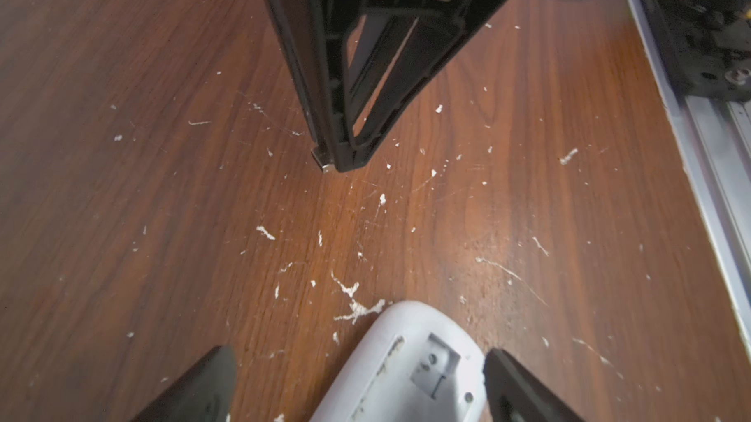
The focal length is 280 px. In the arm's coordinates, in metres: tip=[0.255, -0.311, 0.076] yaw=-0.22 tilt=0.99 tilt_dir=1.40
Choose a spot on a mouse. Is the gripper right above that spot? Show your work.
Mouse: pixel (406, 355)
Going straight down, the gripper lands at: (360, 352)
Error right in the picture ~ 0.020 m
Error up in the picture ~ -0.001 m
Picture right, in the arm's axes = (cos(yaw), sin(yaw)) = (cos(-0.22), sin(-0.22)) = (0.976, -0.218)
Picture up, in the arm's axes = (-sin(yaw), cos(yaw)) = (0.218, 0.976)
Move = error right * picture right + error up * picture up = 0.020 * (0.976, -0.218) + (-0.001) * (0.218, 0.976) = (0.019, -0.005) m
Goal = tip + move = (0.255, -0.311) + (0.019, -0.005) = (0.274, -0.316) m
Length of the move = sqrt(0.019**2 + (-0.005)**2) = 0.01965 m
Lined up (within 0.02 m)? 0.01965 < 0.02, so yes
